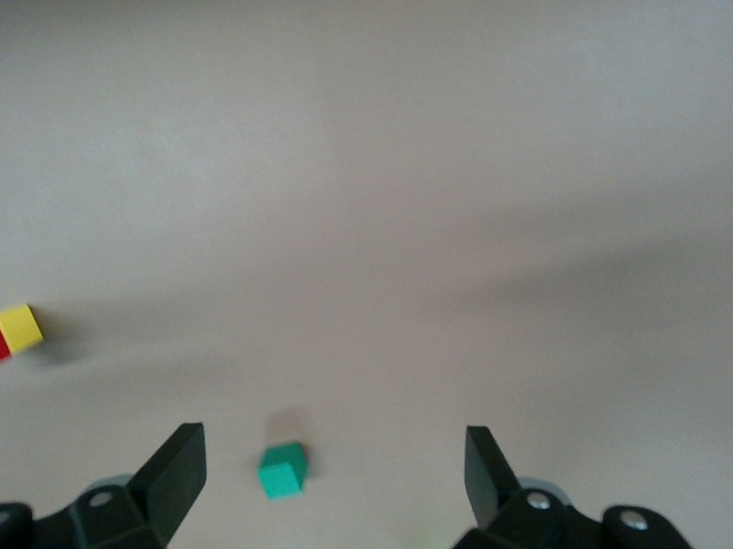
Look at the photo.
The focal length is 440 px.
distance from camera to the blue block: 57.9 cm.
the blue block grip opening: 6.4 cm.
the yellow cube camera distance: 55.2 cm.
